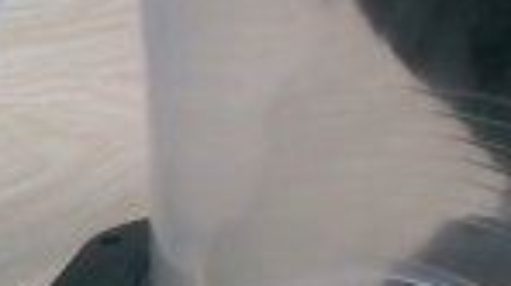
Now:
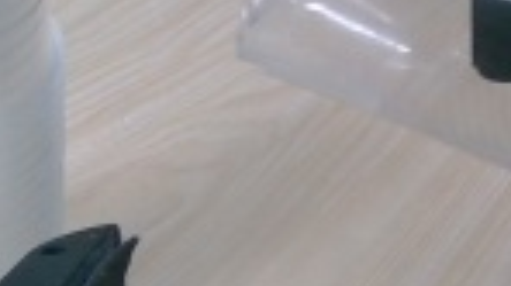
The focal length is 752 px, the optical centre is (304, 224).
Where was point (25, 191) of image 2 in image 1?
out of view
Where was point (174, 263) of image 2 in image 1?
[14, 234]
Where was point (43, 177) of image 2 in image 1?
out of view
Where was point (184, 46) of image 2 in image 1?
out of view
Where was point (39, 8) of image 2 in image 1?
out of view
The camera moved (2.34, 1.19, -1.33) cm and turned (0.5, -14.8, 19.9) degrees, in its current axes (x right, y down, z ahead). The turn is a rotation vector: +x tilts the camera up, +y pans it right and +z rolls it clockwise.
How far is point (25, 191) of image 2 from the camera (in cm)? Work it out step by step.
Same point in image 1: out of view, so can't triangulate
Depth: about 18.8 cm
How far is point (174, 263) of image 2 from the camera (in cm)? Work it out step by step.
Same point in image 1: (14, 234)
Lens distortion: small
With the camera's turn undone = (14, 234) rotated by (-0.5, 14.8, -19.9) degrees = (238, 300)
Shift in x = 238 - 174 = 64 px
Pixels from centre = 238 - 304 = -66 px
Depth = (focal length * move right - pixels from centre * move ahead) / shift = (752 * 2.34 - (-66) * (-1.33)) / 64 = (1759.68 - 87.78) / 64 = 1671.9 / 64 = 26.1 cm
